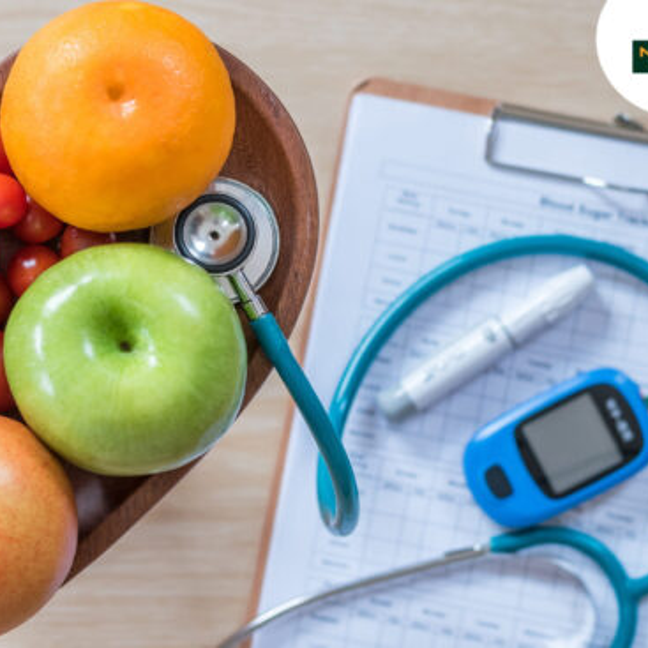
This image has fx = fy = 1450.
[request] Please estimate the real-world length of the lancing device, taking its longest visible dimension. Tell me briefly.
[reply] Roughly 97 millimetres at its longest.
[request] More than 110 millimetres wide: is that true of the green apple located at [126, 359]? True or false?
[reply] false
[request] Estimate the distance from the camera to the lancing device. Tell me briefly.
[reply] Depth: 564 millimetres.
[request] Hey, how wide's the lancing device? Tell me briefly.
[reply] 15 millimetres or so.
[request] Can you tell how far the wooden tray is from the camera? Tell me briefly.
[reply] It's 492 millimetres away.
